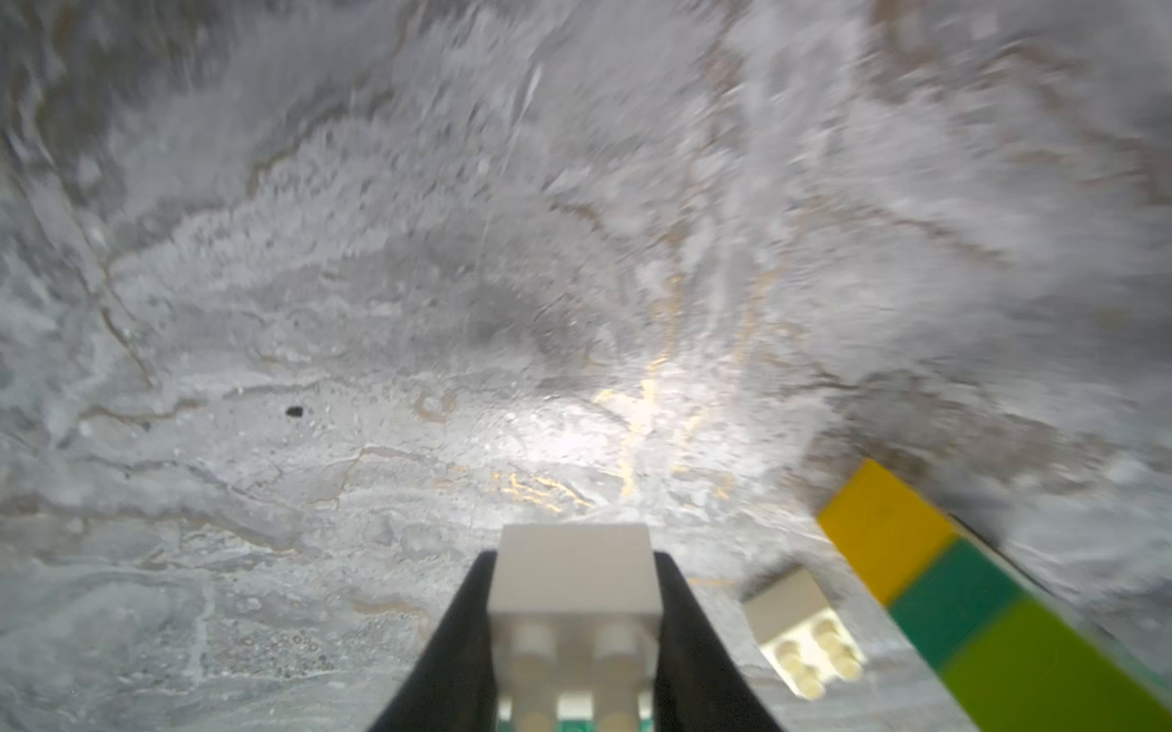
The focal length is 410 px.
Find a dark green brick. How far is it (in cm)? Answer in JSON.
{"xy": [962, 590], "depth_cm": 11.4}
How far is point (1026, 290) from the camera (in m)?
0.139
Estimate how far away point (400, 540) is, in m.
0.163
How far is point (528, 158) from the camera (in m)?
0.123
